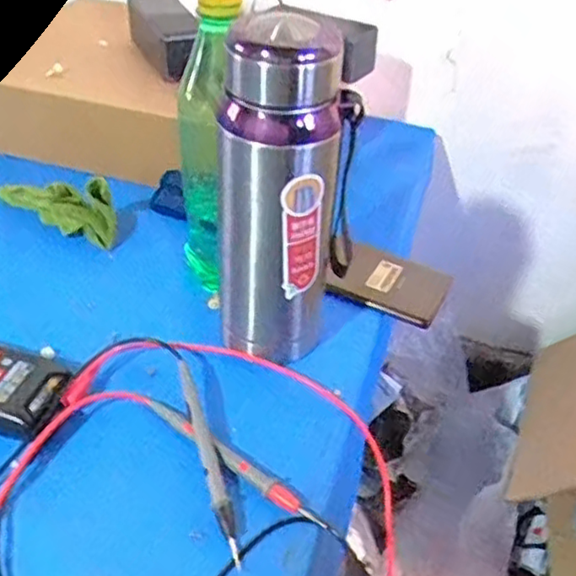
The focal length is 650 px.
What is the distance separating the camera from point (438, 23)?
28.30 inches

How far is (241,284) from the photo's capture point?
46.2cm

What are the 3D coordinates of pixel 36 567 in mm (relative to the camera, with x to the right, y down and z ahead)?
(-143, 159, 369)

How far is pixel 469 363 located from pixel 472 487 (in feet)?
0.582

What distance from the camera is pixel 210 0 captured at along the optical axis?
420mm

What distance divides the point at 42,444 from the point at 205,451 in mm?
106

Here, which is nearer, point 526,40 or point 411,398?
point 526,40

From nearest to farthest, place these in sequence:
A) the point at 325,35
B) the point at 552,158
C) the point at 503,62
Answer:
the point at 325,35
the point at 503,62
the point at 552,158

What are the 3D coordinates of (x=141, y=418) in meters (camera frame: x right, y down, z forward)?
(-0.100, 0.089, 0.444)

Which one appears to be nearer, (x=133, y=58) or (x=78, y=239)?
(x=78, y=239)

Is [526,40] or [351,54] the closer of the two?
[526,40]

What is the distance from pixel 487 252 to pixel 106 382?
71.5cm

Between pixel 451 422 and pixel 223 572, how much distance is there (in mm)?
595

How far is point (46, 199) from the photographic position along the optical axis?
586 mm

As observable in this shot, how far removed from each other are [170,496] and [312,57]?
275 mm

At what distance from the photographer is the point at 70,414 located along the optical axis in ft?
1.425

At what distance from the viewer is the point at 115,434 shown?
1.429 ft

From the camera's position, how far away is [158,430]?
43.7cm

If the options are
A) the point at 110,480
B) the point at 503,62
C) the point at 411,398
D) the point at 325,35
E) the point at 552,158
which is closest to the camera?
the point at 325,35

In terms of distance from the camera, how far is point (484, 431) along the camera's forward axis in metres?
0.881

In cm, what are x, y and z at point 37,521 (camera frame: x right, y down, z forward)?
(-15.0, 14.0, 38.9)

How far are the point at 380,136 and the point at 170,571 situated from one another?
0.666m

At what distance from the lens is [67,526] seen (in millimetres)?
389
